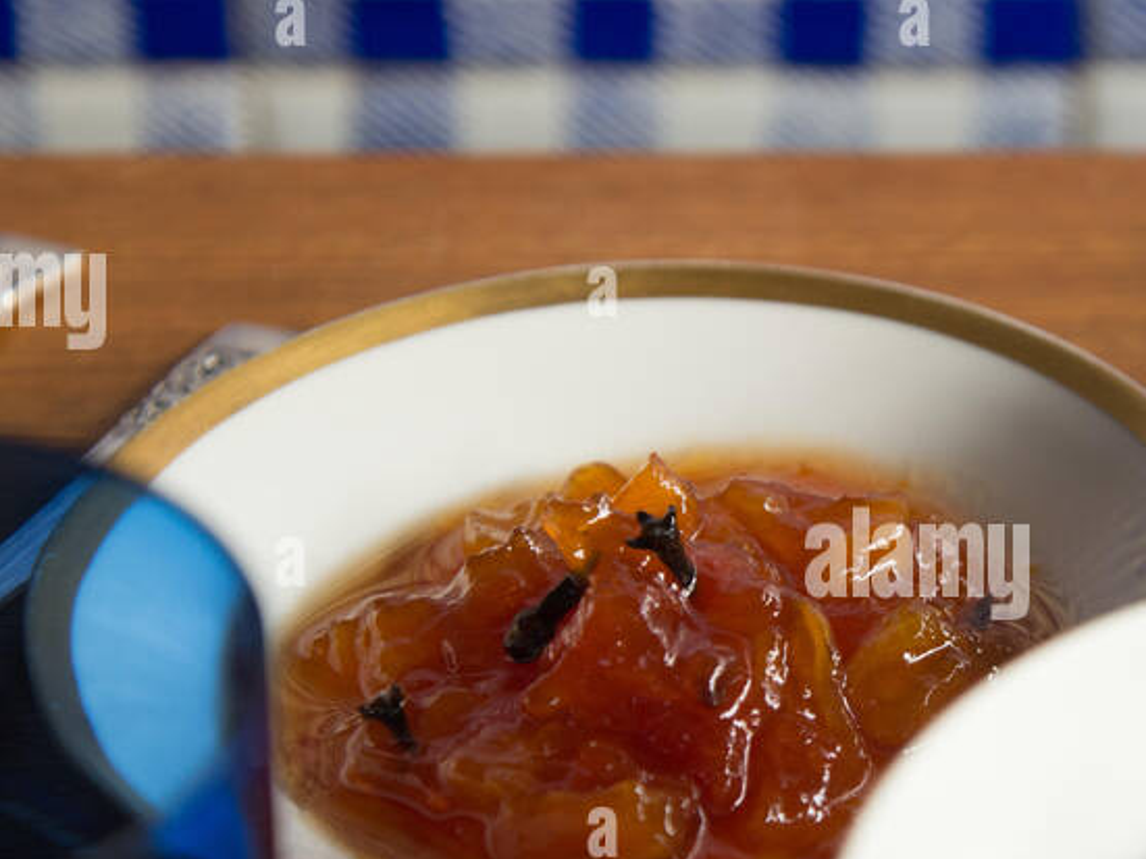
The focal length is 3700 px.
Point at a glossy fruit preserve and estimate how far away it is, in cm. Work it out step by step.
Position in the image: (643, 685)
Edges: (285, 772), (1032, 593)
Size in the image = sqrt((1032 - 285)^2 + (772 - 593)^2) = 768 px
Physical size: about 11.7 cm
Depth = focal length * physical size / size in the image = 3700 * 11.7 / 768 = 56.4 cm
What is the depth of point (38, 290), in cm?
68.9
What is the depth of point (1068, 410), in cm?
60.8
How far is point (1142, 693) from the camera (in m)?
0.47
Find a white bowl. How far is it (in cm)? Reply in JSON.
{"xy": [635, 400], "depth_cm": 63.2}
